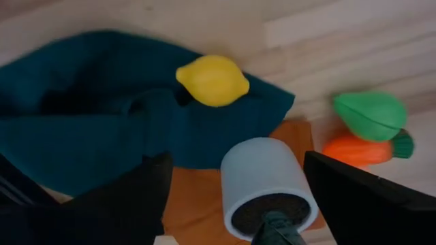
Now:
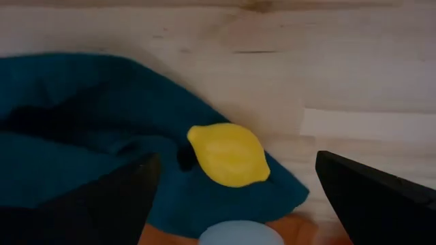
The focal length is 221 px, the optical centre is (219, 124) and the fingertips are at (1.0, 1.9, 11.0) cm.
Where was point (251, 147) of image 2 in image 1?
[227, 68]
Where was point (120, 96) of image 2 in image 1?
[114, 64]
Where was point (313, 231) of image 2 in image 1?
[309, 130]
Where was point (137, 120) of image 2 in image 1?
[134, 80]
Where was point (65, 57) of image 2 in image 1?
[62, 43]
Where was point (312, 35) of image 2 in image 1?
out of view
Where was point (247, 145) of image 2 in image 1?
[224, 67]
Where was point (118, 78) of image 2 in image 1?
[107, 49]
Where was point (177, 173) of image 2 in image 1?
[179, 111]
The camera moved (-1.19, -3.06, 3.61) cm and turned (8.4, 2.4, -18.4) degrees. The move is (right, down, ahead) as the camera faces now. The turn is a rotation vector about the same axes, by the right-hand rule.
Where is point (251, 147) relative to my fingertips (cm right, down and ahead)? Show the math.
Same point in image 1: (227, 68)
Lens distortion: small
Without the rotation = (227, 68) rotated by (-8.4, -2.4, 18.4) degrees = (230, 105)
Disparity in y = 105 - 147 = -42 px
Pixels from centre = 105 - 124 = -19 px
Depth = (focal length * move down - pixels from centre * move ahead) / disparity = (221 * (-3.06) - (-19) * 3.61) / (-42) = (-676.26 - (-68.59)) / (-42) = -607.67 / (-42) = 14.5 cm
Right of the camera = (x - centre x) * depth / focal length = (251 - 219) * 14.5 / 221 = 2.1 cm
Down from the camera = (y - centre y) * depth / focal length = (147 - 124) * 14.5 / 221 = 1.5 cm
Offset = (right, down, depth) - fingertips = (2.1, 1.5, 14.5) - (1.0, 1.9, 11.0) = (1.1, -0.4, 3.5) cm
Between the fingers? no
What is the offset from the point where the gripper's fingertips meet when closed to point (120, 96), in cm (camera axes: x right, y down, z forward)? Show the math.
Same point in image 1: (114, 64)
Lens distortion: small
Without the rotation = (114, 64) rotated by (-8.4, -2.4, 18.4) degrees = (126, 66)
Disparity in y = 66 - 96 = -30 px
Pixels from centre = 66 - 124 = -58 px
Depth = (focal length * move down - pixels from centre * move ahead) / disparity = (221 * (-3.06) - (-58) * 3.61) / (-30) = (-676.26 - (-209.38)) / (-30) = -466.88 / (-30) = 15.6 cm
Right of the camera = (x - centre x) * depth / focal length = (120 - 219) * 15.6 / 221 = -7.0 cm
Down from the camera = (y - centre y) * depth / focal length = (96 - 124) * 15.6 / 221 = -2.0 cm
Offset = (right, down, depth) - fingertips = (-7.0, -2.0, 15.6) - (1.0, 1.9, 11.0) = (-8.0, -3.9, 4.6) cm
Between the fingers? no
